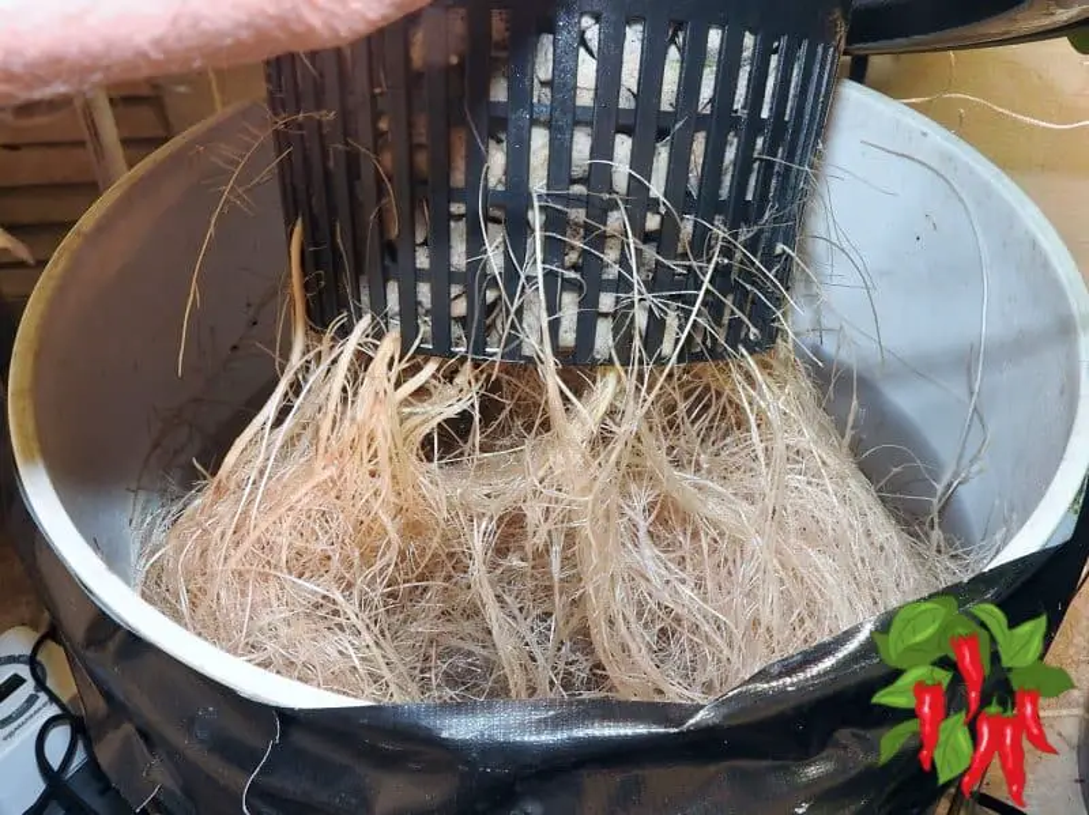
[request] the depth at the white fibrous root?
[reply] I'd estimate 15.7 inches.
